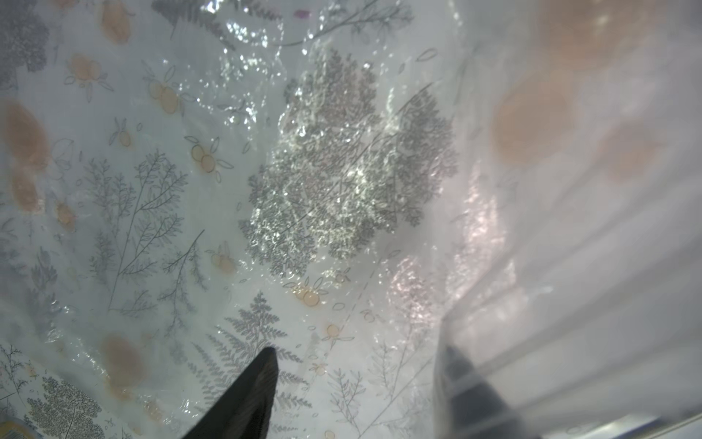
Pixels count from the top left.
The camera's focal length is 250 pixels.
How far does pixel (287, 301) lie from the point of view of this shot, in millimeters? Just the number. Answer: 156
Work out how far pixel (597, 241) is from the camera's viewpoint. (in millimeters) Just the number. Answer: 109
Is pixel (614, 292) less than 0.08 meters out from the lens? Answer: no
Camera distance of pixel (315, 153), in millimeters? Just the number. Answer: 125
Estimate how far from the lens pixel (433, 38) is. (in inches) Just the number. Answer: 4.0
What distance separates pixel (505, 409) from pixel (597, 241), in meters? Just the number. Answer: 0.104
